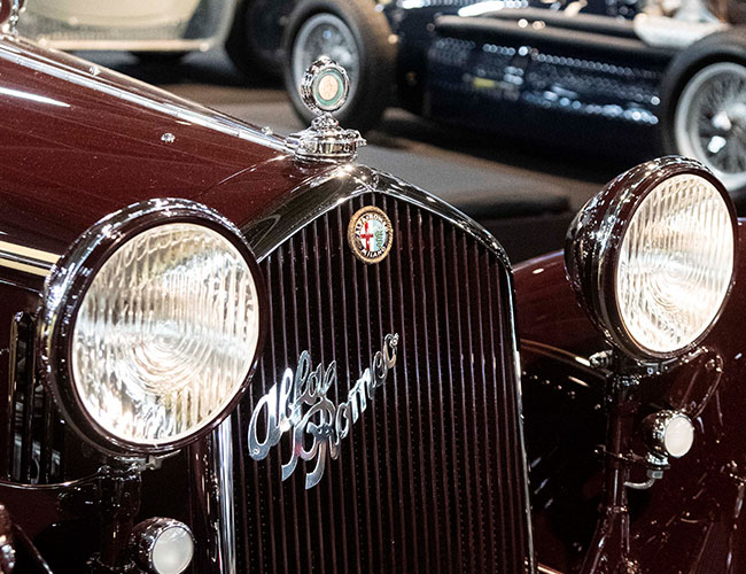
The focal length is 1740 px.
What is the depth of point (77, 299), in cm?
169.1
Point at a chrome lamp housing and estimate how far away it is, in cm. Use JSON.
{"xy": [152, 327], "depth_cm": 176.8}
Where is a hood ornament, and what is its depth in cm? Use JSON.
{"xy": [324, 128], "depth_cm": 207.9}
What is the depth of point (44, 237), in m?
1.96
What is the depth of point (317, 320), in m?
1.99
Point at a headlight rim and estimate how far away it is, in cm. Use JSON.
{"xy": [78, 285], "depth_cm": 169.2}
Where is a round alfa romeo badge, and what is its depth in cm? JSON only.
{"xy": [370, 234], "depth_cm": 201.5}
